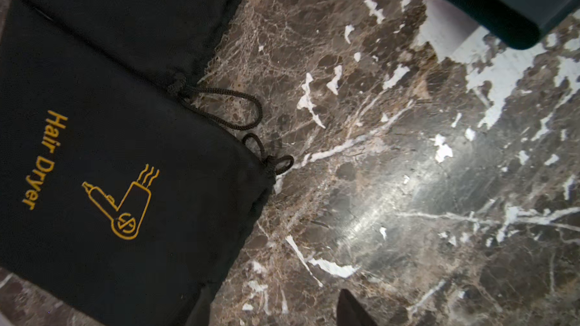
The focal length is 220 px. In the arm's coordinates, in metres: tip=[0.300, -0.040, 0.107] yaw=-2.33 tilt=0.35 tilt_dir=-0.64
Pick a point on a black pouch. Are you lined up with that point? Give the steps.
Black pouch: pixel (119, 194)
Going straight down, the gripper lands at: (276, 222)
Error right in the picture ≈ -0.138 m
Error up in the picture ≈ 0.023 m
Picture right, in the arm's axes = (cos(yaw), sin(yaw)) = (cos(-2.33), sin(-2.33)) = (-0.688, -0.725)
Picture up, in the arm's axes = (-sin(yaw), cos(yaw)) = (0.725, -0.688)
Move = error right · picture right + error up · picture up = -0.138 · (-0.688, -0.725) + 0.023 · (0.725, -0.688) = (0.112, 0.084) m
Goal = tip + move = (0.300, -0.040) + (0.112, 0.084) = (0.412, 0.044) m
Distance to move = √(0.112² + 0.084²) = 0.140 m
Lined up (within 0.02 m)? 0.140 ≥ 0.02, so no
